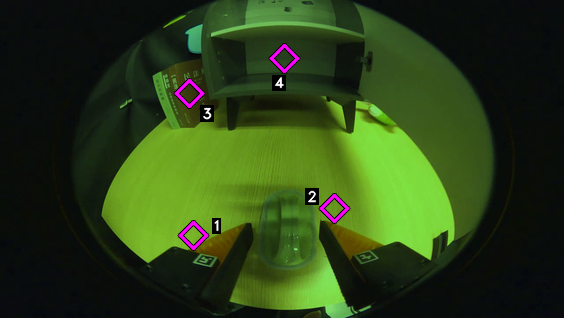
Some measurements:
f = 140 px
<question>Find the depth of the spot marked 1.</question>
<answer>0.16 m</answer>
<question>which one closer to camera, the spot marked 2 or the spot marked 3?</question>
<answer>the spot marked 2</answer>
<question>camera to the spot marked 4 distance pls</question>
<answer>0.40 m</answer>
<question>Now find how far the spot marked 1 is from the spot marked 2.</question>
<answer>0.21 m</answer>
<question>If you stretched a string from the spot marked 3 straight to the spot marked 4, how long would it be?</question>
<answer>0.37 m</answer>
